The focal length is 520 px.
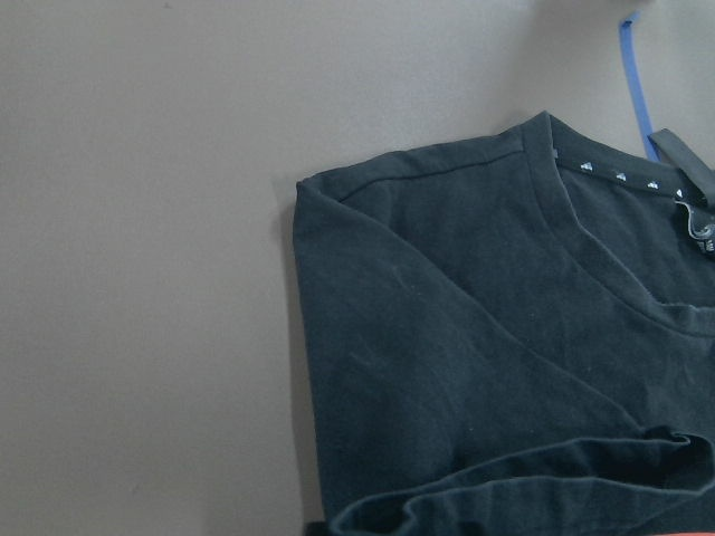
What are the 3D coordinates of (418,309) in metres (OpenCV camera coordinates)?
(0.026, 0.017, 0.225)

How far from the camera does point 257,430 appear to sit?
196mm

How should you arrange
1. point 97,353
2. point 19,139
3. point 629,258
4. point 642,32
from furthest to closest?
1. point 642,32
2. point 629,258
3. point 19,139
4. point 97,353

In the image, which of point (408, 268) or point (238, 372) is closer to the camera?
point (238, 372)

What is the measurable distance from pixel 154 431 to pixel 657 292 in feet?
0.81

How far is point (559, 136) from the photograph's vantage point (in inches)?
11.21

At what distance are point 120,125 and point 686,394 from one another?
11.42 inches

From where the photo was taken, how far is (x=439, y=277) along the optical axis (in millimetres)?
234

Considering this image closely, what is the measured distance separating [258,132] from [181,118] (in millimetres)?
35

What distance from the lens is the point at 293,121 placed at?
0.25 meters

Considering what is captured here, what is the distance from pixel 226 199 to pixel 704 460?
239 mm

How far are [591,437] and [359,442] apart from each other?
0.11 meters

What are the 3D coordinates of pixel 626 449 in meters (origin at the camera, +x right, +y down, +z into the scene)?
(0.116, 0.077, 0.224)

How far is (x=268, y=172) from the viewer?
23.8 cm

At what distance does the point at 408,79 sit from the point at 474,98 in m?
0.04

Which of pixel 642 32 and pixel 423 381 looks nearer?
pixel 423 381

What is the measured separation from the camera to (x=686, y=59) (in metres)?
0.35

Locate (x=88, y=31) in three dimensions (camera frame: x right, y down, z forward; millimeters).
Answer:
(-125, -111, 239)

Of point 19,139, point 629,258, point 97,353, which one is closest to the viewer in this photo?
point 97,353

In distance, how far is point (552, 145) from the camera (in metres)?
0.27

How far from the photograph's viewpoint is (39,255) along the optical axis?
19.9cm

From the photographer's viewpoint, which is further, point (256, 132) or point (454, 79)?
point (454, 79)

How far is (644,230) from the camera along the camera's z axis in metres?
0.28
